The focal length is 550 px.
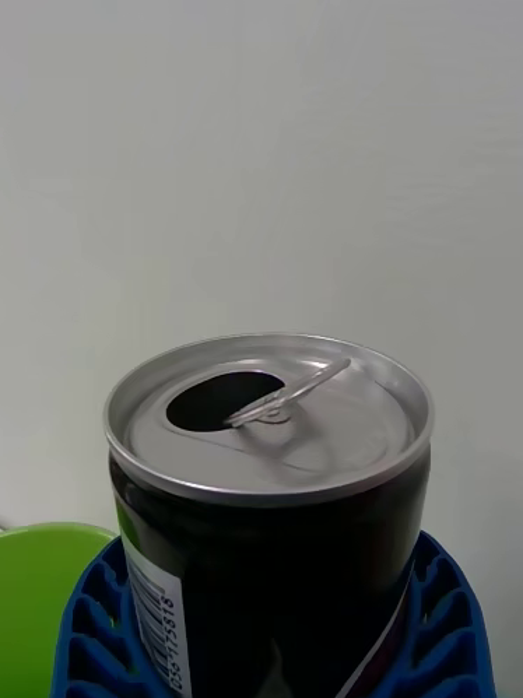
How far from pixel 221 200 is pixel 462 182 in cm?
11.9

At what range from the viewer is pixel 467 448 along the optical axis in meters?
0.261

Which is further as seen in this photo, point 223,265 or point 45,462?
point 45,462

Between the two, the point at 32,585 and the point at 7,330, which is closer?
the point at 32,585

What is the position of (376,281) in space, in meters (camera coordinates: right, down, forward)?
(0.053, -0.031, 0.253)

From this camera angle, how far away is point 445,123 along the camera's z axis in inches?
8.31

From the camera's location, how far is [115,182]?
1.037ft

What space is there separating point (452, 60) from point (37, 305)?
1.050 feet

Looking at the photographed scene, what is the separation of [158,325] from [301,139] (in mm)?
149

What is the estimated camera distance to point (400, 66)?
0.696ft

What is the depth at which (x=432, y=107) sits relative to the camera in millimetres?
211

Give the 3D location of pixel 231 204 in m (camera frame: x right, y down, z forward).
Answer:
(-0.015, -0.073, 0.279)

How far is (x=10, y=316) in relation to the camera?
432 millimetres

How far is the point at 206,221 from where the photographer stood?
291mm

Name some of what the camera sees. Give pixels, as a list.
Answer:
- can [270,515]

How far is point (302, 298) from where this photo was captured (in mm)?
278

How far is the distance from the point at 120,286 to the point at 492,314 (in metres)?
0.222

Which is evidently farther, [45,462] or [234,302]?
[45,462]
